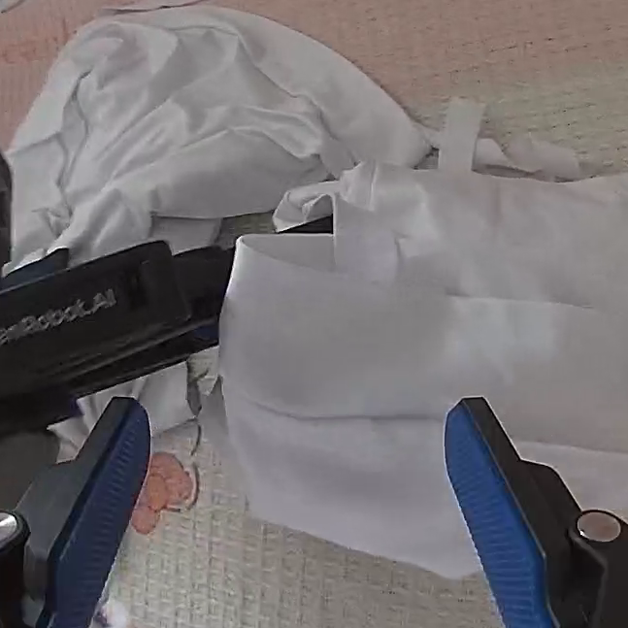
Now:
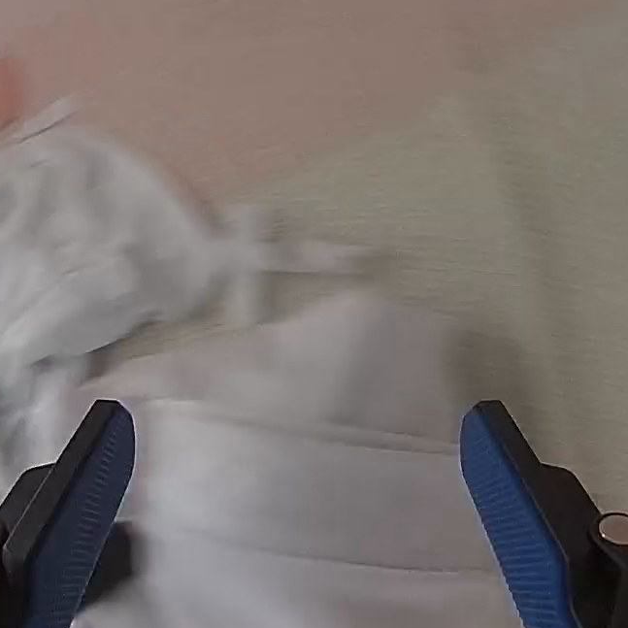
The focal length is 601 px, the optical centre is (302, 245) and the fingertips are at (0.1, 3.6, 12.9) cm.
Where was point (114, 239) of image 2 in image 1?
[286, 106]
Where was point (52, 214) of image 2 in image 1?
[196, 77]
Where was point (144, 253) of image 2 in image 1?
[329, 124]
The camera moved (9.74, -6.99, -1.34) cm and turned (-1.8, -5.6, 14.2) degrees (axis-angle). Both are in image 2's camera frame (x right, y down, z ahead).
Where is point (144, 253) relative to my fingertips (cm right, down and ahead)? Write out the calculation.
Same point in image 1: (329, 124)
Lens distortion: small
With the camera's turn undone = (329, 124) rotated by (1.8, 5.6, -14.2) degrees = (355, 93)
Parallax in x = 355 - 144 = 211 px
Pixels from centre = 355 - 302 = 53 px
Depth = (focal length × move right - pixels from centre × move ahead) / parallax = (601 × 9.74 - 53 × (-1.34)) / 211 = (5853.74 - (-71.02)) / 211 = 5924.76 / 211 = 28.1 cm
Right of the camera ≈ -7.6 cm
Down from the camera ≈ 0.4 cm
From the fingertips = (right, down, depth) - fingertips = (-7.6, 0.4, 28.1) - (0.1, 3.6, 12.9) = (-7.7, -3.2, 15.2) cm
Between the fingers? no
